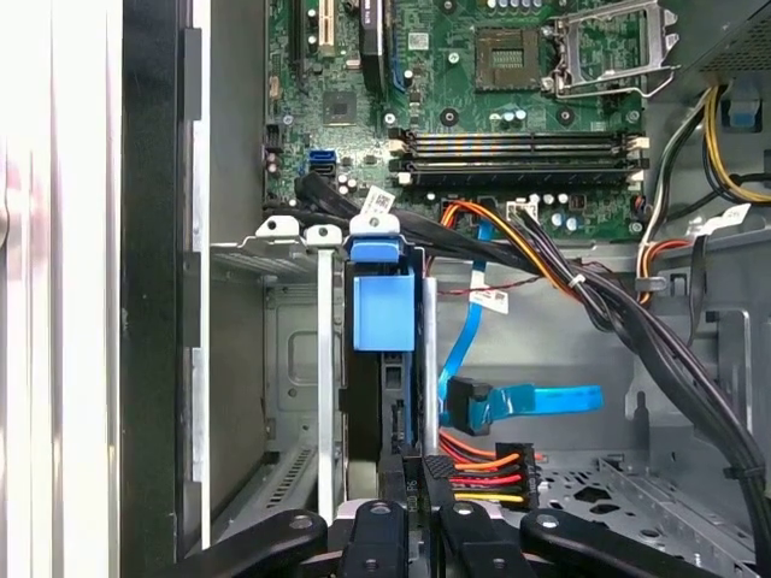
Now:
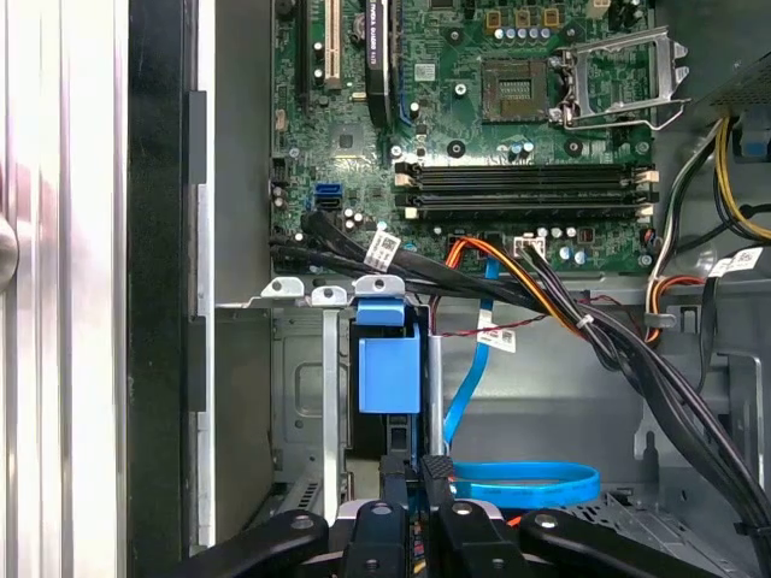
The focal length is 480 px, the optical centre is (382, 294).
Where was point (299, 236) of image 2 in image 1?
[293, 202]
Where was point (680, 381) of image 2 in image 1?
[671, 337]
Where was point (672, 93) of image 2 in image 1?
[663, 60]
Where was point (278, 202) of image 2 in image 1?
[272, 168]
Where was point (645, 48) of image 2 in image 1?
[635, 18]
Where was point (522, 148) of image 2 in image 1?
[514, 116]
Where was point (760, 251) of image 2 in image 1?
[748, 206]
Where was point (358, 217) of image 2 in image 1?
[352, 183]
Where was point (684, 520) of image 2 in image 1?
[675, 482]
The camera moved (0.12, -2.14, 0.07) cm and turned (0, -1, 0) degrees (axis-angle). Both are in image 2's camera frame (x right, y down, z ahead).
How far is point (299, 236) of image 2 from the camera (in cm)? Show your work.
Same point in image 1: (293, 202)
Lens distortion: small
Corrected for the turn = (293, 202) rotated by (0, 1, 0) degrees = (302, 202)
Parallax in y = 202 − 236 = -34 px
Pixels from centre = 202 − 294 = -92 px
Depth = (focal length × move down − pixels from centre × move ahead) / parallax = (480 × (-2.14) − (-92) × 0.07) / (-34) = (-1027.2 − (-6.44)) / (-34) = -1020.76 / (-34) = 30.0 cm
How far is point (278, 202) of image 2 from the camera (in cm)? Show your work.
Same point in image 1: (272, 168)
Lens distortion: small
Corrected for the turn = (272, 168) rotated by (0, 1, 0) degrees = (281, 168)
Parallax in y = 168 − 202 = -34 px
Pixels from centre = 168 − 294 = -126 px
Depth = (focal length × move down − pixels from centre × move ahead) / parallax = (480 × (-2.14) − (-126) × 0.07) / (-34) = (-1027.2 − (-8.82)) / (-34) = -1018.38 / (-34) = 30.0 cm
